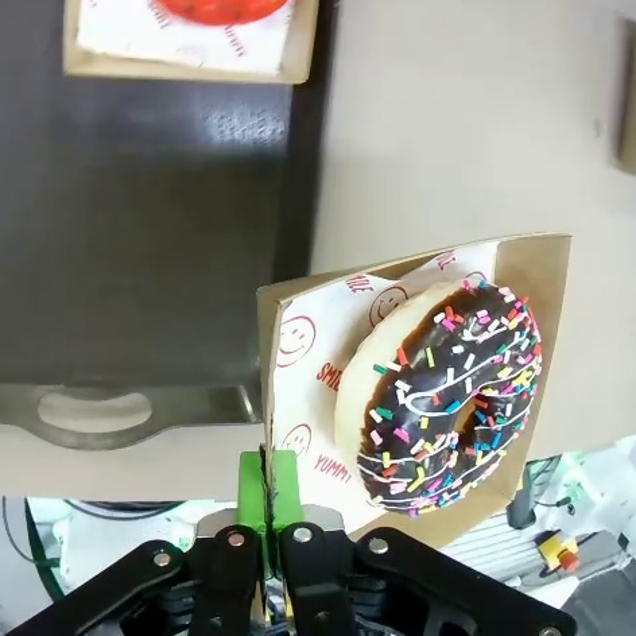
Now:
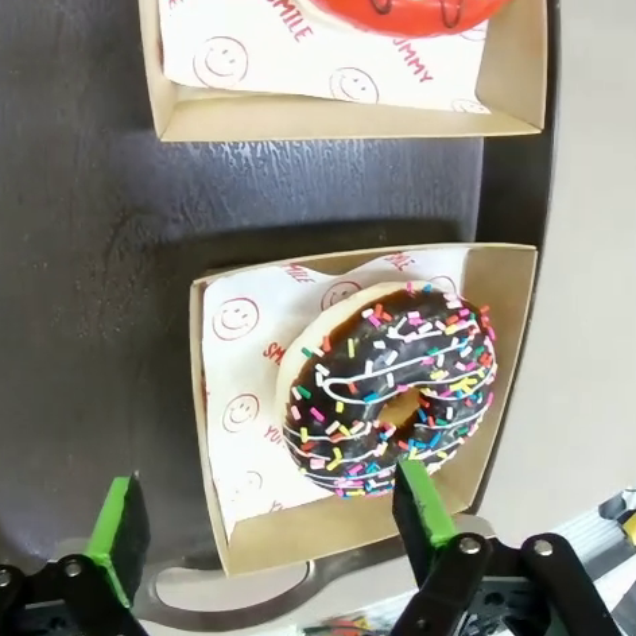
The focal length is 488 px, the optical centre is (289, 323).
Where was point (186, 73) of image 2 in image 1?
[95, 44]
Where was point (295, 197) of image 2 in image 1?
[152, 121]
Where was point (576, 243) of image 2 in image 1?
[385, 187]
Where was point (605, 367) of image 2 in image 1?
hidden
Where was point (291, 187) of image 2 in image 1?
[150, 115]
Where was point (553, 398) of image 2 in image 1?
hidden
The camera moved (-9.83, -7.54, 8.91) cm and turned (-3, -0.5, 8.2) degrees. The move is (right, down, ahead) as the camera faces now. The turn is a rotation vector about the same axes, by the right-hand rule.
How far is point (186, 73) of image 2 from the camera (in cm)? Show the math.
Match in image 1: (95, 44)
Lens distortion: too large to triangulate
Depth ≈ 13.4 cm
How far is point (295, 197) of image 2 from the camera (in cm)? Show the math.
Match in image 1: (152, 121)
Lens distortion: too large to triangulate
Depth ≈ 17.2 cm
